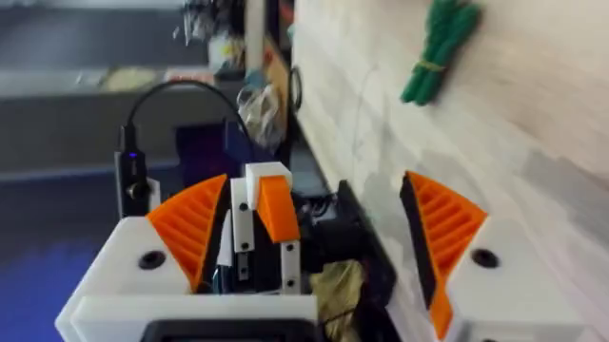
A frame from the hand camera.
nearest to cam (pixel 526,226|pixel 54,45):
pixel 526,226
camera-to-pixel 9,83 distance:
3.06 m
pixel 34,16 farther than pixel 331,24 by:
2.93 m
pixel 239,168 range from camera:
2.09 m
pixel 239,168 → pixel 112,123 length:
1.90 m
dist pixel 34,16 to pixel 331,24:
4.26 m
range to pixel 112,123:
3.28 m
